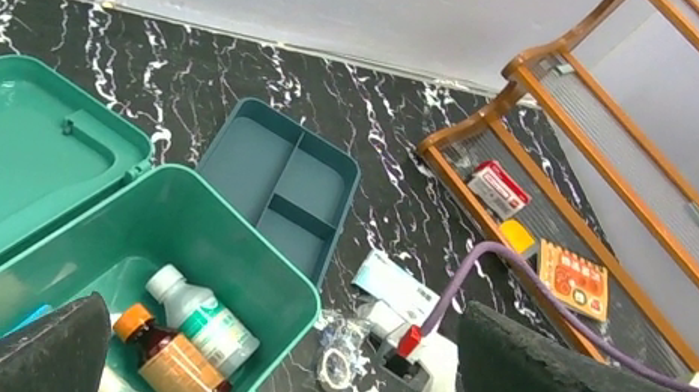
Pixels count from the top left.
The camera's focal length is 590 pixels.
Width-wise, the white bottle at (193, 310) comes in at 36 millimeters.
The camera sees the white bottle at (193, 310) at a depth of 461 millimeters.
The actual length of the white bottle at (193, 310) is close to 98 millimeters.
